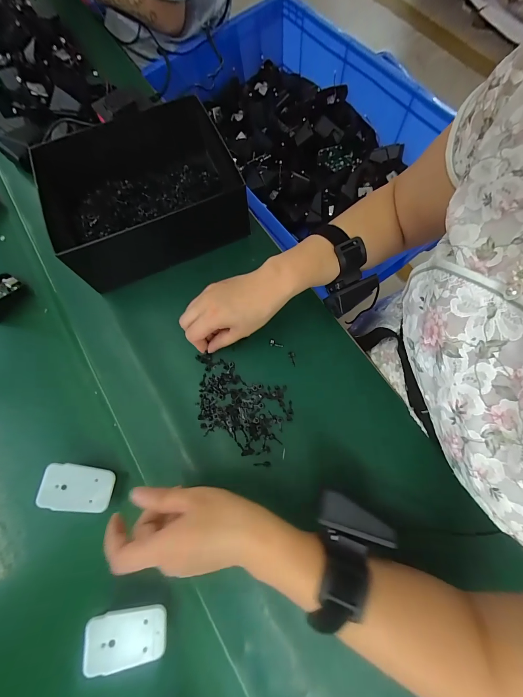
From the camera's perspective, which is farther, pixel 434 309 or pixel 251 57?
pixel 251 57

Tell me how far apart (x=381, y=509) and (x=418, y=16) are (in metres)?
2.043

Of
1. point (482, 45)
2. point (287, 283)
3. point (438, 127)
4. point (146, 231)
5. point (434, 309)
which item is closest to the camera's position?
point (434, 309)

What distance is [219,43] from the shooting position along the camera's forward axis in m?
0.597

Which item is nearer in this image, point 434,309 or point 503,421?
point 503,421

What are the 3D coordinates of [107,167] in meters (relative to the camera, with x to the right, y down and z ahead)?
(-0.225, -0.265, 0.425)

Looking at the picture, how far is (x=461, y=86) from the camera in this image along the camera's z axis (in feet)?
4.357

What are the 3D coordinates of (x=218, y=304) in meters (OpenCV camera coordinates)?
(-0.045, -0.046, 0.306)

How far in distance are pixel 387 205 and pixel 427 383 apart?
214 mm

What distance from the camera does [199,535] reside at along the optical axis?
21.8 centimetres

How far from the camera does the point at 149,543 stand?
221 mm

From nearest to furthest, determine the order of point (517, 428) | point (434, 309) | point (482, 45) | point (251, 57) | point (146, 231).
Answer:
point (517, 428) < point (434, 309) < point (146, 231) < point (251, 57) < point (482, 45)

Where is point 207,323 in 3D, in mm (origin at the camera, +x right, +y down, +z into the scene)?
(-57, -26, 306)

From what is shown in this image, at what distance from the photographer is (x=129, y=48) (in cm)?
63.9

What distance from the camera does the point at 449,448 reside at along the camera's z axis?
0.222 m

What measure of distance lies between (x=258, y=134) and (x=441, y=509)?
0.742m

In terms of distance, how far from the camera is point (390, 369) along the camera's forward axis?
0.357 meters

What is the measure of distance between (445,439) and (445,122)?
578 millimetres

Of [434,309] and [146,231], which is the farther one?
[146,231]

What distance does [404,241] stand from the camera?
343 mm

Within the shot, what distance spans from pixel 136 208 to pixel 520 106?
40.2 cm

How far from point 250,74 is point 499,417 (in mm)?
862

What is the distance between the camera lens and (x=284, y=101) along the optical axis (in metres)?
0.649
